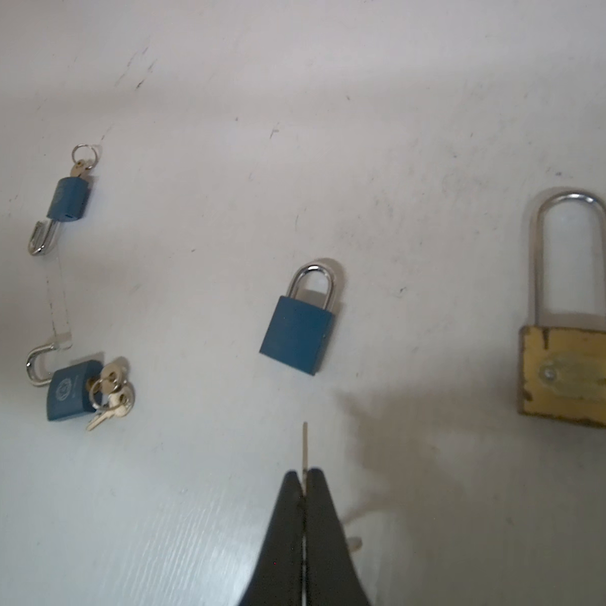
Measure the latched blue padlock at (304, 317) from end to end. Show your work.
Physical size ≈ 4.2 cm
Opposite edges: (287, 364), (324, 265)
Size in the image = √((324 − 287)² + (364 − 265)²) = 106 px
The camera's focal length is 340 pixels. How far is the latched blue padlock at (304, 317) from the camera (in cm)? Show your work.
Depth = focal length × physical size / size in the image = 340 × 4.2 / 106 = 13.5 cm
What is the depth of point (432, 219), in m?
0.139
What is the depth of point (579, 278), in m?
0.115
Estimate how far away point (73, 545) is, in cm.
15.4
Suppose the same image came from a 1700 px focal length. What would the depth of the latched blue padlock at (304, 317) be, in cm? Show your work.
Depth = focal length × physical size / size in the image = 1700 × 4.2 / 106 = 67.4 cm
